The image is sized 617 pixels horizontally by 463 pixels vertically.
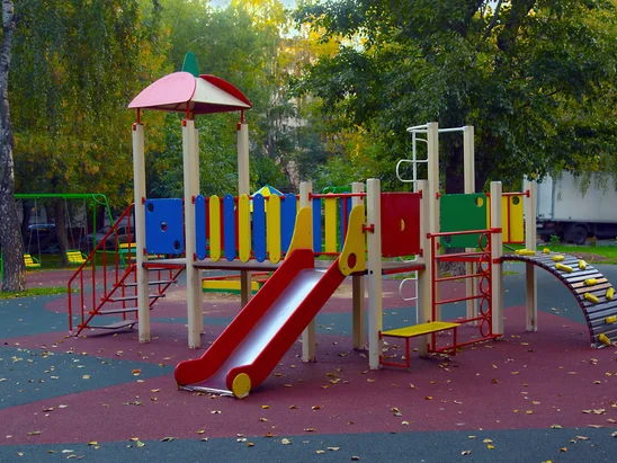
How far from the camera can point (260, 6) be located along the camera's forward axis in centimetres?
4631

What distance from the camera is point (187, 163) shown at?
34.8 ft

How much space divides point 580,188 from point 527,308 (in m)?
22.1

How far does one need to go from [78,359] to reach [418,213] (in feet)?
14.4

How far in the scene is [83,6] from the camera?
17.4 metres

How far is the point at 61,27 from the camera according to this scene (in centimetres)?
1686

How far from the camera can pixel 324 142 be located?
4664 cm

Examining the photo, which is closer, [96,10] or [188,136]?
[188,136]

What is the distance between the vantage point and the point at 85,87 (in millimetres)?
17723

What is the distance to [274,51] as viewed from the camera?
4635cm

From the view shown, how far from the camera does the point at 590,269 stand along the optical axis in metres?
10.5

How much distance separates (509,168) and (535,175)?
555mm

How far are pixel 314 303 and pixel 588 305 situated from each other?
363 cm

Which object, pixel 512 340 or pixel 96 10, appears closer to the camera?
pixel 512 340

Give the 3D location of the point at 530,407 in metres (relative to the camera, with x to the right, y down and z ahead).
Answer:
(1.88, 1.48, 6.96)

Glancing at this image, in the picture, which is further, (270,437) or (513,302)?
(513,302)

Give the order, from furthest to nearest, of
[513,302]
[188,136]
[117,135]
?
[117,135] → [513,302] → [188,136]

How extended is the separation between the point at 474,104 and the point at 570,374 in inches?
324

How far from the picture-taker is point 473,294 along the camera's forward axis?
38.1ft

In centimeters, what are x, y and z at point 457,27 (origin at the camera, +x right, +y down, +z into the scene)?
(305, -417, 1685)

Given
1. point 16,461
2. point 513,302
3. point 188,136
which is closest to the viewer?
point 16,461

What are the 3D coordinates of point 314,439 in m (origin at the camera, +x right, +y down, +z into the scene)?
(0.05, 1.54, 6.06)

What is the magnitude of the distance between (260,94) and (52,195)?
23.3m
